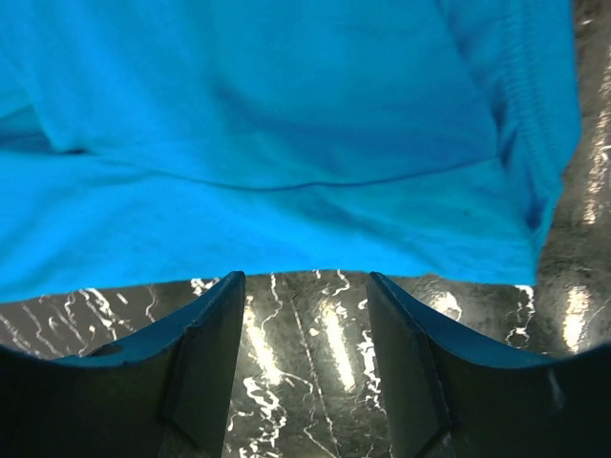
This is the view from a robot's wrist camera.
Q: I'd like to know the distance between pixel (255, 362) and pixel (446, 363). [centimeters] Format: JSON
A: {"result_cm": 24.0}
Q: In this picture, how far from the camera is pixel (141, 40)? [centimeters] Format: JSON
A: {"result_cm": 16.1}
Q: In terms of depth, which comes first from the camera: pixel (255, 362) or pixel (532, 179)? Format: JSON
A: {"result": "pixel (532, 179)"}
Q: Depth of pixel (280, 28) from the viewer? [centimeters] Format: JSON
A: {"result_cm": 15.0}
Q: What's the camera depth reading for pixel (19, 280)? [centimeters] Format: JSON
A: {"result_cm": 27.5}
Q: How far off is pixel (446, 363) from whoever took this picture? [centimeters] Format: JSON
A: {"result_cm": 6.6}
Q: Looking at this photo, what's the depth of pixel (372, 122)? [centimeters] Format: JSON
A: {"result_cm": 16.2}
